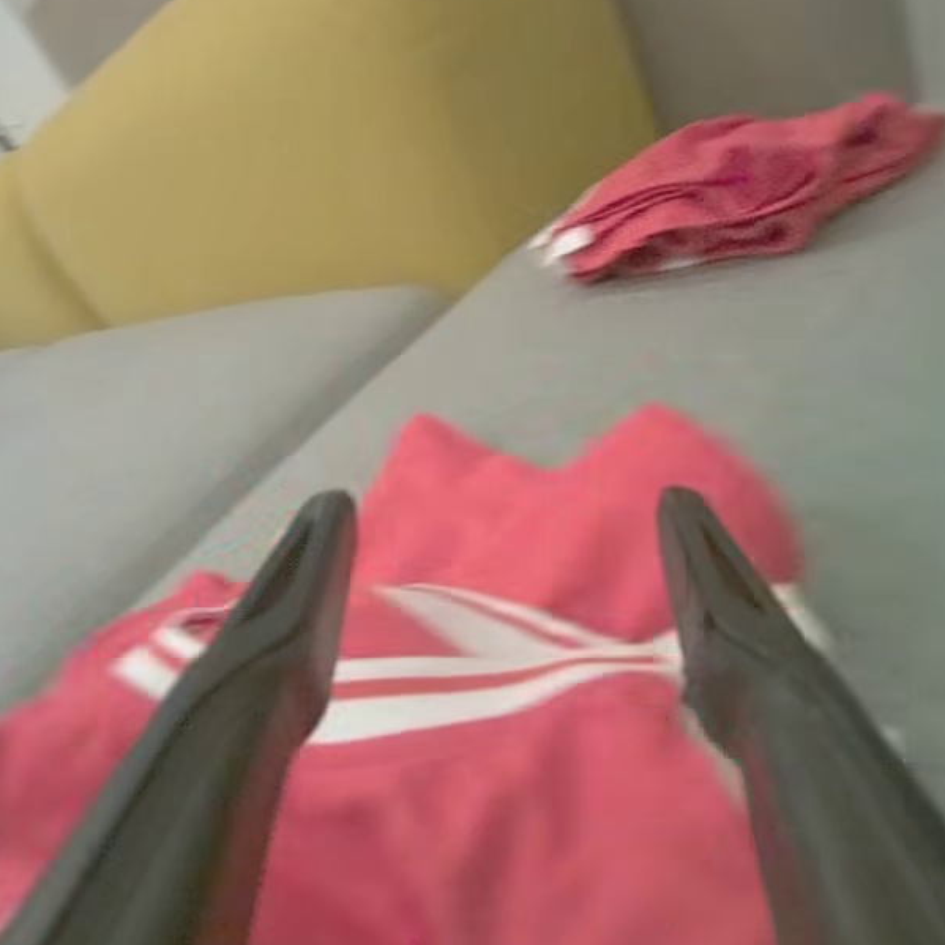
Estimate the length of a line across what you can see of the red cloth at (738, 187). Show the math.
Physical size: about 17.6 cm
Edge pixels: (565, 213), (926, 159)
Size in the image = sqrt((926 - 565)^2 + (213 - 159)^2) = 365 px
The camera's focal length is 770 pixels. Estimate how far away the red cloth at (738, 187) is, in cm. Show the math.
Depth = focal length * physical size / size in the image = 770 * 17.6 / 365 = 37.1 cm
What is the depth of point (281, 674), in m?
0.08
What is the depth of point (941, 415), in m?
0.23
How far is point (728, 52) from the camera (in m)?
0.79
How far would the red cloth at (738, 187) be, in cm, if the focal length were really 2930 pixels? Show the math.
Depth = focal length * physical size / size in the image = 2930 * 17.6 / 365 = 141.3 cm
